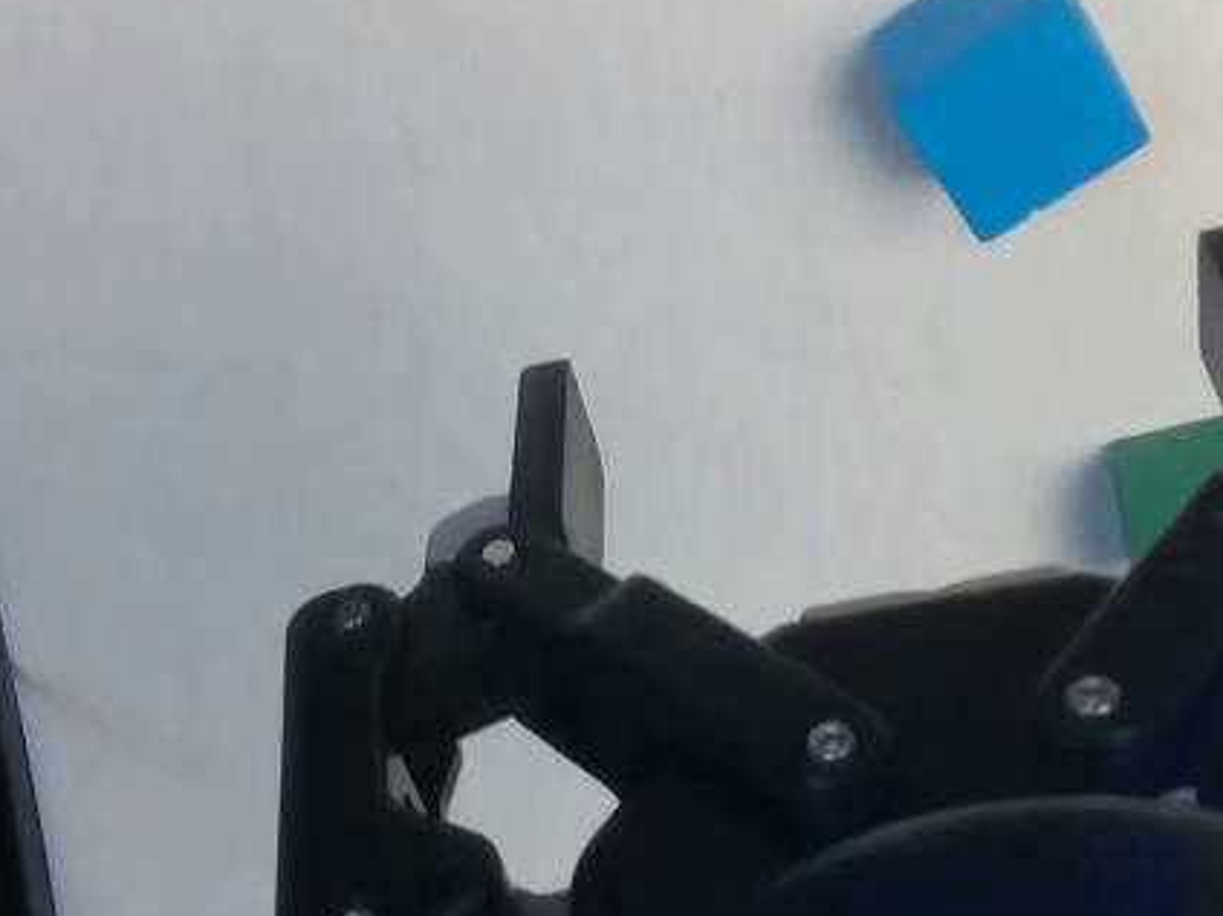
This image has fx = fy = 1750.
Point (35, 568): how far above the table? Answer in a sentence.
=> Its height is 0.0 centimetres.
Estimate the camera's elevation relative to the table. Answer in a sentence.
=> It's 47.7 centimetres up.
